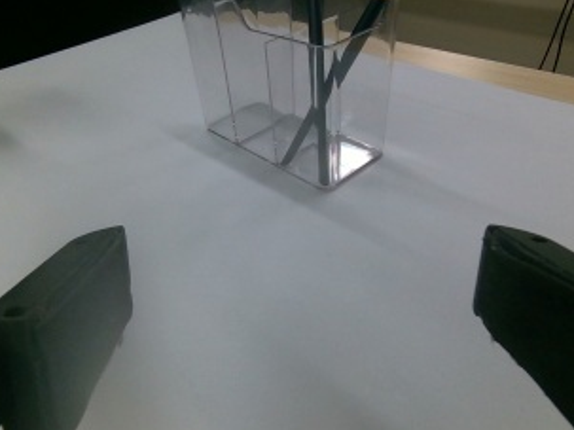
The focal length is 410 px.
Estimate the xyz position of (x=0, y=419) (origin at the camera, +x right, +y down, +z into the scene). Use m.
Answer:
(-0.044, 0.031, 0.060)

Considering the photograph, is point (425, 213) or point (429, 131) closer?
point (425, 213)

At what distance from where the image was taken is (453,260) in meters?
0.202

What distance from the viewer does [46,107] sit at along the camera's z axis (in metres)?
0.375

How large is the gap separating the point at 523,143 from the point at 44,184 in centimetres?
32.1

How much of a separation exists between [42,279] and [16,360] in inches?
0.57

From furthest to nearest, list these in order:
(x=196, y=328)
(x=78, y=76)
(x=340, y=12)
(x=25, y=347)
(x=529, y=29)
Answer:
(x=529, y=29), (x=78, y=76), (x=340, y=12), (x=196, y=328), (x=25, y=347)

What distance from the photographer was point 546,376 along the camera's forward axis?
0.080 metres

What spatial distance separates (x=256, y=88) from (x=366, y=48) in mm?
67

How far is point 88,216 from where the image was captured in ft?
0.808

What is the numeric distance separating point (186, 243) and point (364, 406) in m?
0.122

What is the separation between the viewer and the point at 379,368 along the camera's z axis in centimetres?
16.1

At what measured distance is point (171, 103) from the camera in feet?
1.181

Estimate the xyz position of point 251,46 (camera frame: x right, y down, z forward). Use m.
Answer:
(-0.020, -0.093, 0.227)

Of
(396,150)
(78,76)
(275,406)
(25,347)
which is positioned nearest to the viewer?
(25,347)

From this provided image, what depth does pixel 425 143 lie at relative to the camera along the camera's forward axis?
28.1 centimetres

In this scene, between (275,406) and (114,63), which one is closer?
(275,406)

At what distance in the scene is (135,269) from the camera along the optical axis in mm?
210

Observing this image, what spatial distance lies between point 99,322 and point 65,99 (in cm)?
38.1

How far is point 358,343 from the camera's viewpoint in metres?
0.170

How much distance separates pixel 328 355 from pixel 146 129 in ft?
0.785

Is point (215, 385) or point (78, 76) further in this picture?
point (78, 76)

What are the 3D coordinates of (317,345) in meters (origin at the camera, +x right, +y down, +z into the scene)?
(0.012, 0.054, 0.171)
